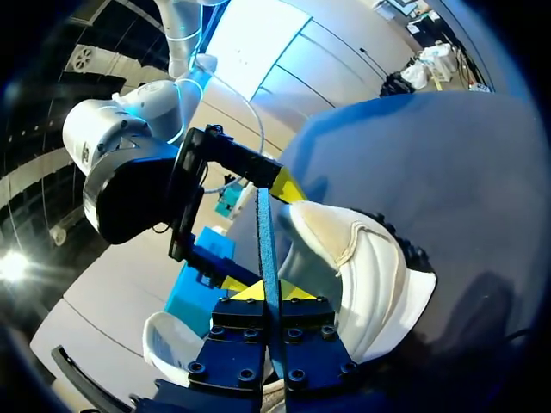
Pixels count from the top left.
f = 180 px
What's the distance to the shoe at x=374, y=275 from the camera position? 8.0 cm
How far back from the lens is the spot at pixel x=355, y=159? 28.8 cm
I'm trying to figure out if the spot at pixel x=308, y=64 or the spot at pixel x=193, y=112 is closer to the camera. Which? The spot at pixel x=193, y=112
